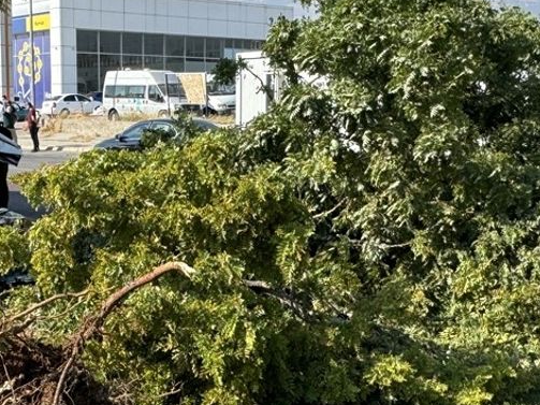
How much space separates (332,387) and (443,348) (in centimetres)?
146

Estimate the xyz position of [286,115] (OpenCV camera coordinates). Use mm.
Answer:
(125, -720, 7914)

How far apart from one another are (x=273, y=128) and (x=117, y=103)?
39182mm

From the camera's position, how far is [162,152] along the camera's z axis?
6.19 metres

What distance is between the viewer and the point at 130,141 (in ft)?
75.3

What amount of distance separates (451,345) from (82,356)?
304 centimetres

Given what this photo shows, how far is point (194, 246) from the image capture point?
17.9 feet

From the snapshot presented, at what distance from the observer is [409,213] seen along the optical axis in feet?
24.6

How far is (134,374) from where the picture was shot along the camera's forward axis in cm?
509

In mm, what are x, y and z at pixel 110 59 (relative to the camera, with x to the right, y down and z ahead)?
(-10561, -9378, 61532)

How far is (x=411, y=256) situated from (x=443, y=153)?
0.96 m

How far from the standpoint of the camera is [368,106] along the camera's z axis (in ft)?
24.4

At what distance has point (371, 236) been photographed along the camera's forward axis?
776cm

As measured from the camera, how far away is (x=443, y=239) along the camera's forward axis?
7.62 m

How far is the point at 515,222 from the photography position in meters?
7.51

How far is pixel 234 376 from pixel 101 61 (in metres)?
57.8

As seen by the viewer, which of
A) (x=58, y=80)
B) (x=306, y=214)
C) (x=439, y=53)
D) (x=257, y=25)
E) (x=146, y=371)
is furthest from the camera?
(x=257, y=25)

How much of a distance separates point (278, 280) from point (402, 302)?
0.96 m

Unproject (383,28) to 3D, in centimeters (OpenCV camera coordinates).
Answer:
(88, -135, 756)

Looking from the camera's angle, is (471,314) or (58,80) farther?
(58,80)

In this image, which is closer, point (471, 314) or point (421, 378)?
point (421, 378)

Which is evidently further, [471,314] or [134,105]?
[134,105]

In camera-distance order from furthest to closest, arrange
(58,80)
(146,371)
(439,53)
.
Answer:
(58,80) → (439,53) → (146,371)
